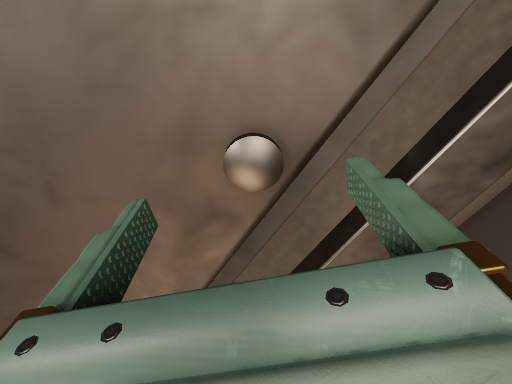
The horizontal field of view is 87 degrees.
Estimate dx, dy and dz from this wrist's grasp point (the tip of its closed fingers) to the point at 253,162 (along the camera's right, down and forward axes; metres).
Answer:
(0.004, -0.020, 0.019)

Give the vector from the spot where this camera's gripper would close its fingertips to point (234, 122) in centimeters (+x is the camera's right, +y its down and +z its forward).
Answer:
(-0.8, -4.5, 2.0)

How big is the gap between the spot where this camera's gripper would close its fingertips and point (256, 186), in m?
0.031

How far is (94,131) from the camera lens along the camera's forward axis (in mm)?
173

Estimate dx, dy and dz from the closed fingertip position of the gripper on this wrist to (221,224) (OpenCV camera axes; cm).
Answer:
(-2.2, 2.4, 5.8)

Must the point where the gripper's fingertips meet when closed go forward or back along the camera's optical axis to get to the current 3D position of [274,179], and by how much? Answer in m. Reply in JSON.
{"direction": "forward", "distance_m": 0.029}

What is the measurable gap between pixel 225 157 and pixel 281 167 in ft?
0.122

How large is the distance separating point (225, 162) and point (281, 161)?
3.6 cm

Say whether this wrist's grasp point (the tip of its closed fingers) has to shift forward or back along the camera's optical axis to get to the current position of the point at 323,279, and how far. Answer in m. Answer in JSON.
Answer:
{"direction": "back", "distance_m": 0.091}

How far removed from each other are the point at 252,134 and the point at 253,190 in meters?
0.038

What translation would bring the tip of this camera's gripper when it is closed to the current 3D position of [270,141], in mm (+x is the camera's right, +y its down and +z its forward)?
(14, -33, 18)

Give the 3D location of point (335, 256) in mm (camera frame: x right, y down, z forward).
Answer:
(73, 59, 249)

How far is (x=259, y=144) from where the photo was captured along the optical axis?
0.169m

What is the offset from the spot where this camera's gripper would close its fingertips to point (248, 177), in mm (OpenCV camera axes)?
(0, -11, 24)

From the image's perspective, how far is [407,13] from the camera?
0.146 metres

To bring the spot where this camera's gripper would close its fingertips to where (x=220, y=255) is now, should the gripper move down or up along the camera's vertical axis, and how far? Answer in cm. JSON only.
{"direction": "down", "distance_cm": 5.2}

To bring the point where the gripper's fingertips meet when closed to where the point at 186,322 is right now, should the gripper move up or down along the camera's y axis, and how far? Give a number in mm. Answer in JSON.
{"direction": "down", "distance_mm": 27}

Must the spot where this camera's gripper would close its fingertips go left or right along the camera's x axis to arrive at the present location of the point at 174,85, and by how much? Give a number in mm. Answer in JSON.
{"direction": "left", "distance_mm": 43}

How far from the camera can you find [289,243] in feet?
3.870

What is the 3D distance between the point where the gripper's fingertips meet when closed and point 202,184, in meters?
0.053
